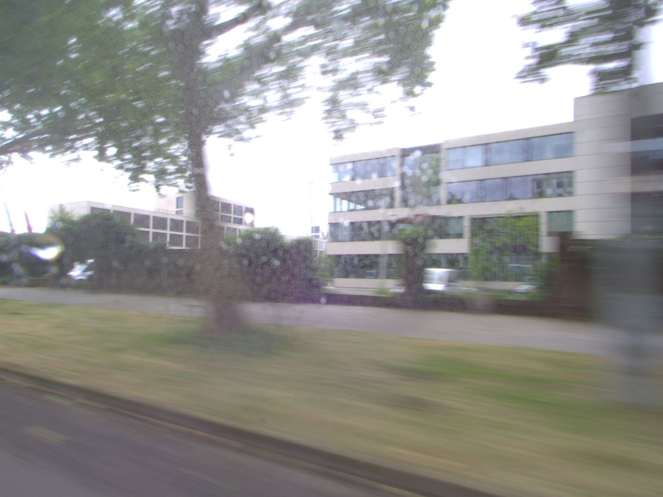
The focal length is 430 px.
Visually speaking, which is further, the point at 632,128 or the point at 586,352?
the point at 586,352

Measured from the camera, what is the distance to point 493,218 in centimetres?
4732

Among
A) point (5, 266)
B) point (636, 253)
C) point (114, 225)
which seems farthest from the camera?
point (5, 266)

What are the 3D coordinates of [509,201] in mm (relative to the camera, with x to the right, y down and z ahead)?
(18625, -4753, 46081)

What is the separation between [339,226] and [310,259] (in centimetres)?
3847

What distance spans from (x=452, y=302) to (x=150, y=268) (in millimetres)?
15452

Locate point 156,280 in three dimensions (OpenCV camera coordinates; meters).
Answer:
(-9.14, 1.58, 21.85)

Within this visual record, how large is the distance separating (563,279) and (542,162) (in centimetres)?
3618

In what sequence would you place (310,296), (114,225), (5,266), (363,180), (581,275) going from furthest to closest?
(363,180) → (5,266) → (114,225) → (310,296) → (581,275)

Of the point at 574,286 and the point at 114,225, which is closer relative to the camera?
the point at 574,286

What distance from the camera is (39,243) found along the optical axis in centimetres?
2899

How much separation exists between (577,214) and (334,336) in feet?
138

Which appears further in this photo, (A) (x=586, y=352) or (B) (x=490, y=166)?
(B) (x=490, y=166)

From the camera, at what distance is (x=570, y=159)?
1720 inches

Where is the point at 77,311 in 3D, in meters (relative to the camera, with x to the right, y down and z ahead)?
(-7.96, 1.89, 12.91)

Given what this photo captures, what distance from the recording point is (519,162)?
4591 cm

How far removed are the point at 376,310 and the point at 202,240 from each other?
8322 mm

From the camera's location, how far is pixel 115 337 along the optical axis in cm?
828

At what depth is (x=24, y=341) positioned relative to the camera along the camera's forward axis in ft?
24.8

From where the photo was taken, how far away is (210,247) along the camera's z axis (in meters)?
7.75

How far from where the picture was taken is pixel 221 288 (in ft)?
25.1

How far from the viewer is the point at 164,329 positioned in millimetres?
9444

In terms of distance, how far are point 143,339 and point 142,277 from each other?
15.7 m
